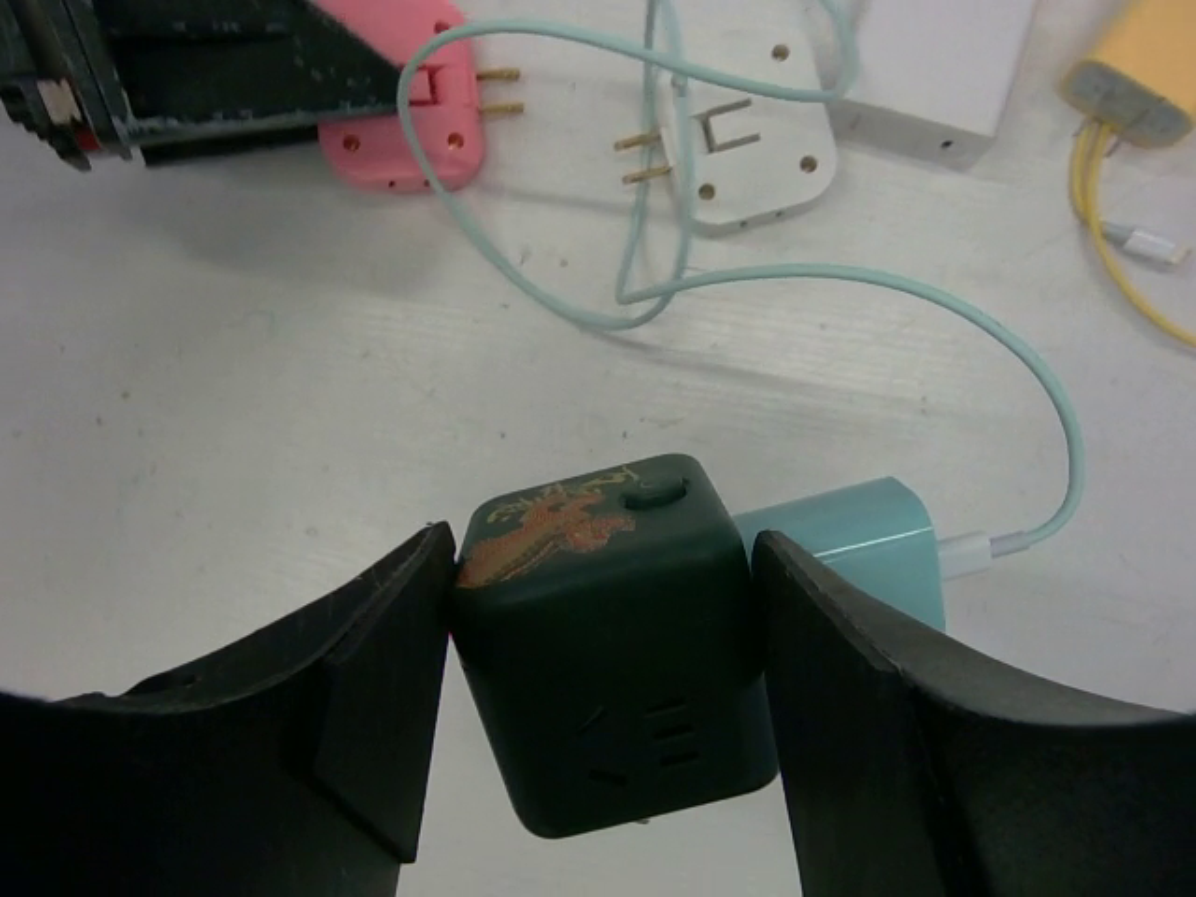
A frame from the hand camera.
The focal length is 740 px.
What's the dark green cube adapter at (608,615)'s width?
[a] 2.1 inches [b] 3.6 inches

[a] 2.1 inches

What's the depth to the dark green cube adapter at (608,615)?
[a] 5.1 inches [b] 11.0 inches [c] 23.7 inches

[a] 5.1 inches

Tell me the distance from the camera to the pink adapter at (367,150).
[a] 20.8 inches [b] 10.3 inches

[b] 10.3 inches

